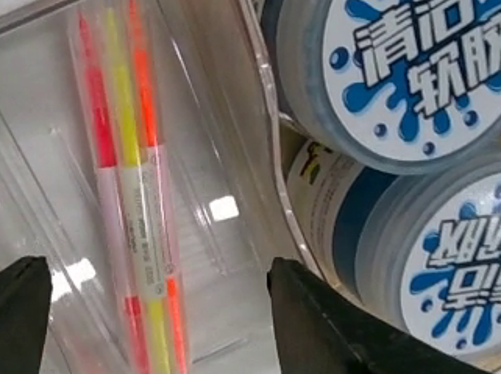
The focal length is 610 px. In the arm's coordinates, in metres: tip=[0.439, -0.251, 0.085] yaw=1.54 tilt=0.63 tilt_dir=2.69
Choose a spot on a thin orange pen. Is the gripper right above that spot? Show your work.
Thin orange pen: pixel (153, 141)
Spot straight below the gripper: (113, 195)
Offset right in the picture ~ 0.013 m
Offset up in the picture ~ 0.018 m
Picture right, in the arm's axes = (cos(yaw), sin(yaw)) = (cos(1.54), sin(1.54)) = (0.031, 1.000)
Picture up, in the arm's axes = (-sin(yaw), cos(yaw)) = (-1.000, 0.031)
Move = offset right * picture right + offset up * picture up = 0.013 * (0.031, 1.000) + 0.018 * (-1.000, 0.031) = (-0.018, 0.014) m
New position = tip + move = (0.439, -0.251) + (-0.018, 0.014) = (0.421, -0.237) m
Length of the move = sqrt((-0.018)**2 + 0.014**2) = 0.023 m
Lined up (within 0.02 m)? 0.023 >= 0.02, so no
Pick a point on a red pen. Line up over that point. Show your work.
Red pen: pixel (88, 58)
Spot straight below the gripper: (113, 195)
Offset right in the picture ~ -0.006 m
Offset up in the picture ~ 0.046 m
Picture right, in the arm's axes = (cos(yaw), sin(yaw)) = (cos(1.54), sin(1.54)) = (0.031, 1.000)
Picture up, in the arm's axes = (-sin(yaw), cos(yaw)) = (-1.000, 0.031)
Move = offset right * picture right + offset up * picture up = -0.006 * (0.031, 1.000) + 0.046 * (-1.000, 0.031) = (-0.046, -0.005) m
New position = tip + move = (0.439, -0.251) + (-0.046, -0.005) = (0.393, -0.256) m
Length of the move = sqrt((-0.046)**2 + (-0.005)**2) = 0.046 m
Already lined up (within 0.02 m)? 0.046 >= 0.02, so no
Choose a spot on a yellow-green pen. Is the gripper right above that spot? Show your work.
Yellow-green pen: pixel (136, 175)
Spot straight below the gripper: (113, 195)
Offset right in the picture ~ 0.008 m
Offset up in the picture ~ 0.006 m
Picture right, in the arm's axes = (cos(yaw), sin(yaw)) = (cos(1.54), sin(1.54)) = (0.031, 1.000)
Picture up, in the arm's axes = (-sin(yaw), cos(yaw)) = (-1.000, 0.031)
Move = offset right * picture right + offset up * picture up = 0.008 * (0.031, 1.000) + 0.006 * (-1.000, 0.031) = (-0.006, 0.008) m
New position = tip + move = (0.439, -0.251) + (-0.006, 0.008) = (0.433, -0.243) m
Length of the move = sqrt((-0.006)**2 + 0.008**2) = 0.010 m
Lined up (within 0.02 m)? 0.010 < 0.02, so yes
